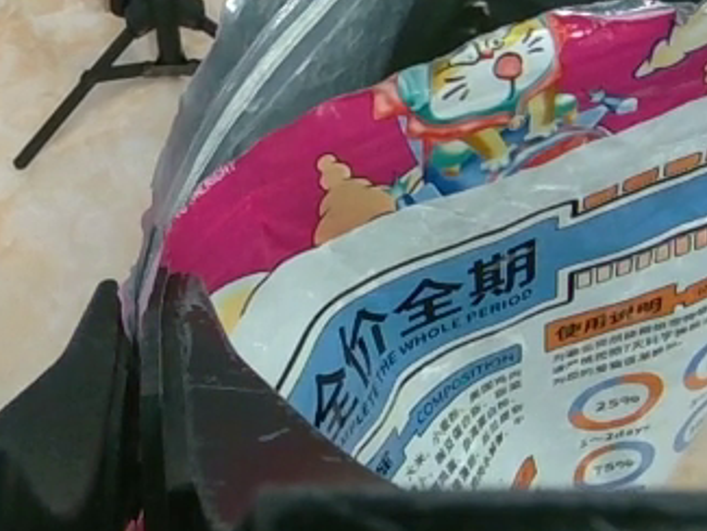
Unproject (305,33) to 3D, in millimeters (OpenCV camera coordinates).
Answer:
(-8, -39, 157)

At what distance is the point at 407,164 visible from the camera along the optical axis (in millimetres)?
170

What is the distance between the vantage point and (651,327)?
0.240 meters

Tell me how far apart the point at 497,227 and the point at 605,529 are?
0.154 meters

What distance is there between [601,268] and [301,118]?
0.088 metres

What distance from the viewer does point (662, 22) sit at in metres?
0.169

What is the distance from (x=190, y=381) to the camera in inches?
3.82

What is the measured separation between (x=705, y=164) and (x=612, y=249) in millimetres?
25

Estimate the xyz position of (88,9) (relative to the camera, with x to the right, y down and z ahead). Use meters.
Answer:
(-0.167, -0.162, 0.568)

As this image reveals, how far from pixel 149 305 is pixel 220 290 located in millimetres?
34

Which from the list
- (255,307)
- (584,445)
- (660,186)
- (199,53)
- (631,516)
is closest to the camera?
(631,516)

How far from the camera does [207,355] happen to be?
0.350ft

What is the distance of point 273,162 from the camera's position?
6.10 inches

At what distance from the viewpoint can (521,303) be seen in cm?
21.2

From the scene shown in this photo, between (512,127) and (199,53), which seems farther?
(199,53)

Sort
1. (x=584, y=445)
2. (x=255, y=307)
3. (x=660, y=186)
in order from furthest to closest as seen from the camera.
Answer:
(x=584, y=445) → (x=660, y=186) → (x=255, y=307)

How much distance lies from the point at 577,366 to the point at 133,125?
1.158 ft

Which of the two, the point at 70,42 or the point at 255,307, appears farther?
the point at 70,42

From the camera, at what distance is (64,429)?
3.24 inches

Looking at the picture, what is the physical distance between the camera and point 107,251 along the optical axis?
1.597ft

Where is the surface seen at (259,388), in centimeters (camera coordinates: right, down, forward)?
(-1.0, 1.2, 9.8)

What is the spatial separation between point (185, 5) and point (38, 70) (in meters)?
0.119

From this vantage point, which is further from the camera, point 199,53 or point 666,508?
point 199,53
